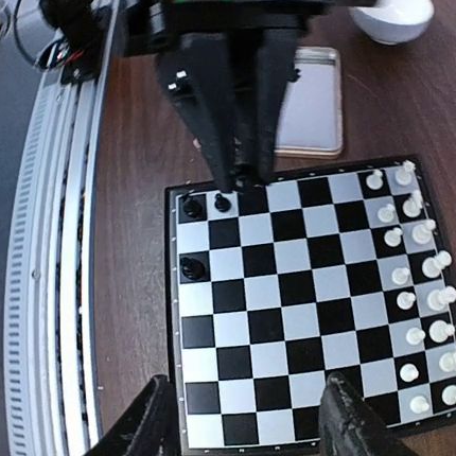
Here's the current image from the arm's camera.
**From the fingertips, how far forward (along the gripper axis) is the board near 293,304?**
189 millimeters

**How deep is the black pawn near 191,267 relative to the fingertips, in the gripper's pointing direction?**
214 millimeters

**how far left-right is the black pawn near 191,267 relative to the hand**
48 millimeters left

**How far does the board near 293,304 sit to either side of the jaws?**
45 millimeters right

